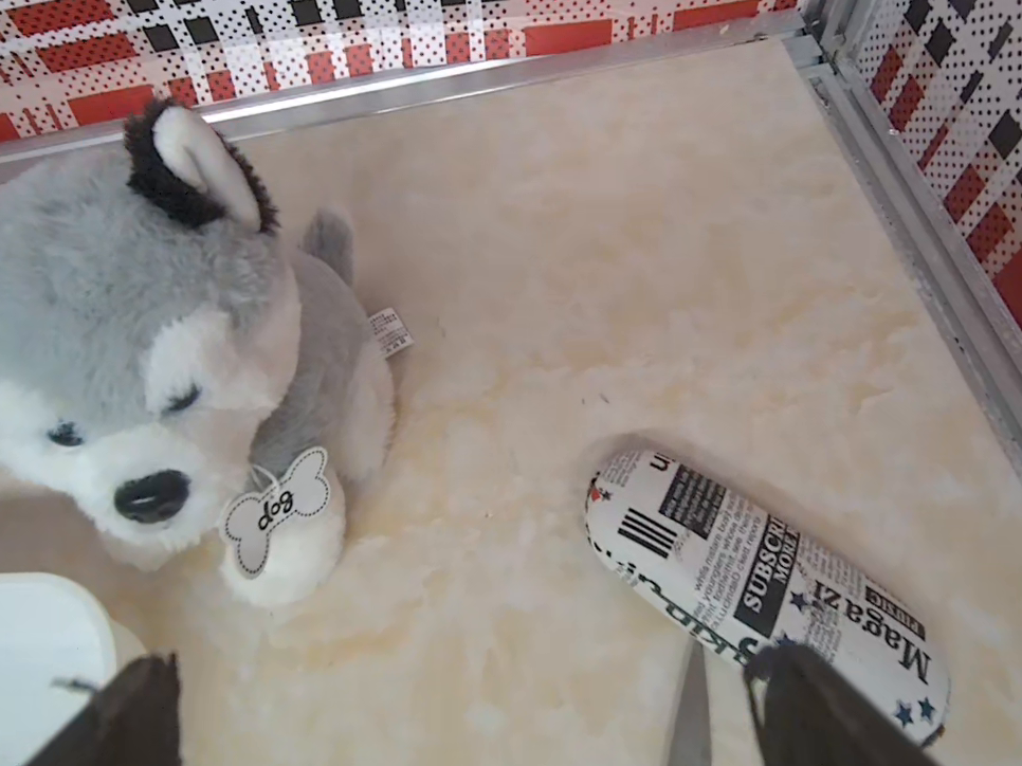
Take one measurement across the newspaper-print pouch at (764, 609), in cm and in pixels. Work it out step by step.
True span ≈ 6.6 cm
Edge pixels: (734, 662), (809, 532)
Apparent span = sqrt((809 - 734)^2 + (662 - 532)^2) = 150 px
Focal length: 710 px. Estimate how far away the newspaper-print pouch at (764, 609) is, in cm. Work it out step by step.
Depth = focal length * true span / apparent span = 710 * 6.6 / 150 = 31.2 cm
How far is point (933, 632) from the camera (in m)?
0.324
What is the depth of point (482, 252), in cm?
45.2
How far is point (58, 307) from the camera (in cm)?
19.6
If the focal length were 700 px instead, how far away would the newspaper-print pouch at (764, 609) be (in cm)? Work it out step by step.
Depth = focal length * true span / apparent span = 700 * 6.6 / 150 = 30.8 cm
